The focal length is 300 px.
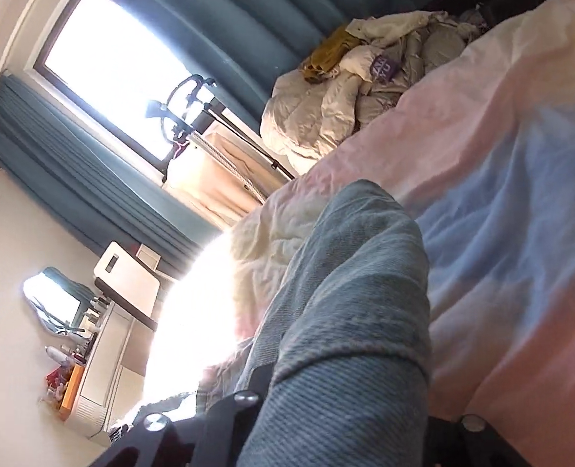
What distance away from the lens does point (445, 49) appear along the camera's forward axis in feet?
2.670

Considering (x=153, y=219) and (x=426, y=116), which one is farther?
(x=153, y=219)

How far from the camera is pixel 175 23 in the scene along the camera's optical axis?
115.7cm

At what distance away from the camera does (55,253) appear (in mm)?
1560

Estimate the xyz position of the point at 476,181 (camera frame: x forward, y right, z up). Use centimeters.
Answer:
(30.7, 22.6, 6.9)

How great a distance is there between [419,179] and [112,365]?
142.6 centimetres

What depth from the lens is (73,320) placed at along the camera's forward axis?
53.69 inches

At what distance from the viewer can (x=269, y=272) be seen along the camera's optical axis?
0.513 m

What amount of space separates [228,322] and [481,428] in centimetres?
48.3

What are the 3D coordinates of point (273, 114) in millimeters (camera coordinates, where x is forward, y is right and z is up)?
(1161, -62, 490)

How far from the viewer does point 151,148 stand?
5.703ft

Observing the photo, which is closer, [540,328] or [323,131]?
[540,328]

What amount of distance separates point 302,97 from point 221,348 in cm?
101.8

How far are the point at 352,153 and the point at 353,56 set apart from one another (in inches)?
24.98

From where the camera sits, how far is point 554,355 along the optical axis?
0.139 metres

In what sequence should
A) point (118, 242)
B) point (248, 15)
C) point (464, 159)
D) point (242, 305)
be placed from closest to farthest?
point (464, 159) → point (242, 305) → point (248, 15) → point (118, 242)

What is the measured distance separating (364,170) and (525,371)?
0.391 meters

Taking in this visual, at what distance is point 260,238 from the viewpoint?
0.592 metres

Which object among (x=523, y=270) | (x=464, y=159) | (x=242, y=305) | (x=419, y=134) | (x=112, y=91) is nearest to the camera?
(x=523, y=270)

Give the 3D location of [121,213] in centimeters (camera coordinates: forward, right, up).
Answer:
(172.4, -107.3, 15.0)

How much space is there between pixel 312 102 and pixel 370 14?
681mm

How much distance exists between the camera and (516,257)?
0.212 metres

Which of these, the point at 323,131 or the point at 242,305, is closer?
the point at 242,305
